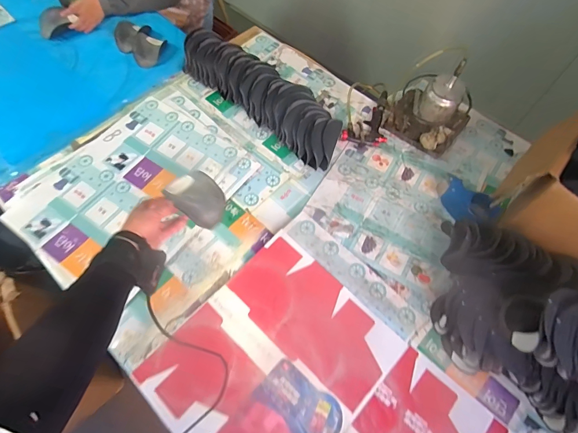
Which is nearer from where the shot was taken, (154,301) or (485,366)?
(485,366)

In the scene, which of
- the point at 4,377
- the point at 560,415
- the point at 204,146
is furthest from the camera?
the point at 204,146

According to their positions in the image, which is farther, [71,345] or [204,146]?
[204,146]

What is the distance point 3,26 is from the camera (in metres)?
1.27

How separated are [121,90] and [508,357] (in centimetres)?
130.7

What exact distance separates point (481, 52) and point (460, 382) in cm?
182.3

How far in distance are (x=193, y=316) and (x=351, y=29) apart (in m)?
2.35

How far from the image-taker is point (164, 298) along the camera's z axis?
2.610ft

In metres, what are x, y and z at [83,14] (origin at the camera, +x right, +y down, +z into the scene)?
(-0.768, -0.755, 1.258)

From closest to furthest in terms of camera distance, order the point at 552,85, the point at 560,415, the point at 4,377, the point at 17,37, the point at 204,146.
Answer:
1. the point at 4,377
2. the point at 560,415
3. the point at 204,146
4. the point at 17,37
5. the point at 552,85

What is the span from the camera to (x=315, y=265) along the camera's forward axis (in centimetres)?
83.7

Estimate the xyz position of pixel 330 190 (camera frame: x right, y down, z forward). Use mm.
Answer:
(118, -73, 959)

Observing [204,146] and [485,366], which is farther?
[204,146]

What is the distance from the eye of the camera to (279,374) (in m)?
0.72

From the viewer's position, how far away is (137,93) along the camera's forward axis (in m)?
1.13

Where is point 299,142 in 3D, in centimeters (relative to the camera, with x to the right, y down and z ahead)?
(3.0, -20.6, 93.1)

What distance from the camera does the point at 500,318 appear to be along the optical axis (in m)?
0.70

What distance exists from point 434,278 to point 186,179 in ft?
2.12

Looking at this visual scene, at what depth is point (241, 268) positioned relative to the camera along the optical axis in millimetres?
831

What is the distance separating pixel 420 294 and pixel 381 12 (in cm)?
206.8

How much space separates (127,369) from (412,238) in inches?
29.64

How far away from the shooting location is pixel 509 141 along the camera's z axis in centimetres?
109.9

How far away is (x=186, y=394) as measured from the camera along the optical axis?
27.96 inches
